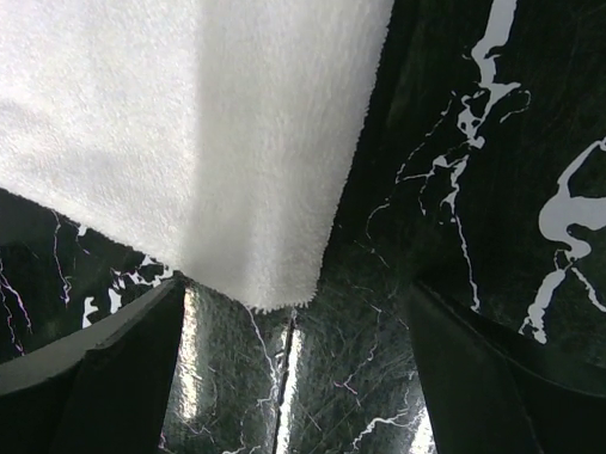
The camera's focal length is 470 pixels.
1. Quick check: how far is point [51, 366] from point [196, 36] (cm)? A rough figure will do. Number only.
10
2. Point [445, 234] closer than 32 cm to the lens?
Yes
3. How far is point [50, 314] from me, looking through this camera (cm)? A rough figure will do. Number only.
24
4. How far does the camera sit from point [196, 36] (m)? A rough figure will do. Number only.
0.14
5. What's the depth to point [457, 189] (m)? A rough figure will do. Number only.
0.13
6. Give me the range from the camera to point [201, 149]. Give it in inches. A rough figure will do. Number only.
6
